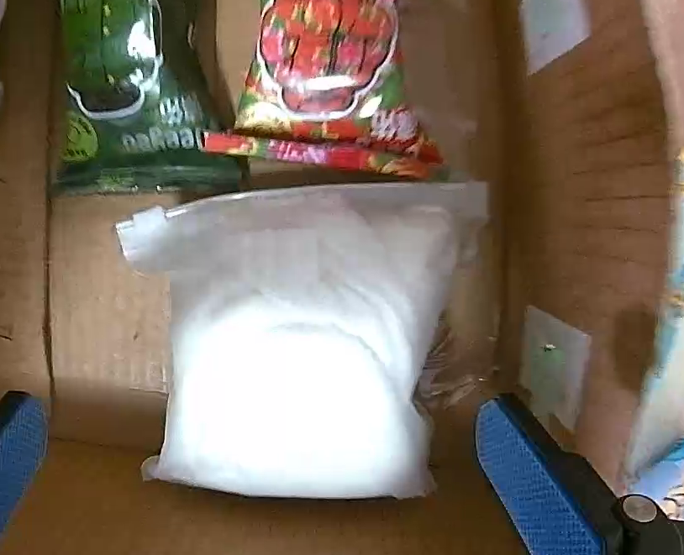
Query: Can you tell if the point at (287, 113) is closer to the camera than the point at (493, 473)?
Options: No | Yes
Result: No
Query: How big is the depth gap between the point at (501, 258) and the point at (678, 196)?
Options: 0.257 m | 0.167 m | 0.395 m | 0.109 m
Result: 0.109 m
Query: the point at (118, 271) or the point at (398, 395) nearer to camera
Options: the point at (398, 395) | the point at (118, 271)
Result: the point at (398, 395)
